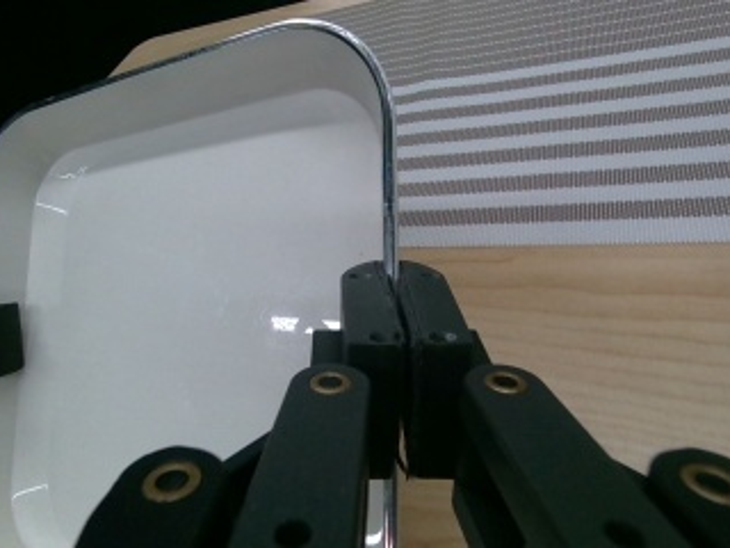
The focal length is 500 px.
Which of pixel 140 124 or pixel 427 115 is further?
pixel 427 115

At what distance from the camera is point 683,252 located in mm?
212

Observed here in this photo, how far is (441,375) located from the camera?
2.98 inches

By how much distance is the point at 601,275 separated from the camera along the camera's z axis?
0.712 feet

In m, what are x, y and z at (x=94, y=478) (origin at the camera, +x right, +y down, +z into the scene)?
(-0.087, 0.065, 0.154)

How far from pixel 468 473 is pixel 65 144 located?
186 millimetres

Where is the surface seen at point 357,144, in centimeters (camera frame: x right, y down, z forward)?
(-0.2, -3.9, 14.9)

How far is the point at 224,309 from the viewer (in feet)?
0.51

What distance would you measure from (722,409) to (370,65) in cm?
16.4

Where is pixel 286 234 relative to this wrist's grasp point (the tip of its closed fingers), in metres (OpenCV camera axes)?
(-0.029, -0.021, 0.039)

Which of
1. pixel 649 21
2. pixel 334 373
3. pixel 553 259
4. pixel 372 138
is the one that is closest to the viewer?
pixel 334 373

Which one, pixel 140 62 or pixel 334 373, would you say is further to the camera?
pixel 140 62

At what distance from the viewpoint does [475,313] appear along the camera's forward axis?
22.4 cm

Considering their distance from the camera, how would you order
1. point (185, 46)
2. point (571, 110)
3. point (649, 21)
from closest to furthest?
point (571, 110), point (649, 21), point (185, 46)

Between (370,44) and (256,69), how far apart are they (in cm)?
29.4

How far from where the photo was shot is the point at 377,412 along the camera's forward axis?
0.08 meters

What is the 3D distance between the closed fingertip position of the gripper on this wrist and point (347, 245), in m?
0.03

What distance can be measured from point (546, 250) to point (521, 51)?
0.17 m

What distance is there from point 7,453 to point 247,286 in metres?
0.10

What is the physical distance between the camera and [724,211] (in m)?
0.22

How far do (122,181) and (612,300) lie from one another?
201 mm

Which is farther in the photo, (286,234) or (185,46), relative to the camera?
(185,46)

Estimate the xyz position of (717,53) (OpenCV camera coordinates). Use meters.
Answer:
(0.192, -0.120, 0.275)

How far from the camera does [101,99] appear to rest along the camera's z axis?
165 mm

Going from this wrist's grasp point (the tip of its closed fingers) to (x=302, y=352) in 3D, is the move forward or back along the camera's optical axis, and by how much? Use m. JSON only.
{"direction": "forward", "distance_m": 0.023}

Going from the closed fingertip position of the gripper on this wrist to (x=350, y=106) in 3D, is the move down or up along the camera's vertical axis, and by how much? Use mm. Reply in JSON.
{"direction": "up", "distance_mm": 60}

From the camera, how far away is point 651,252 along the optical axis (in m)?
0.22
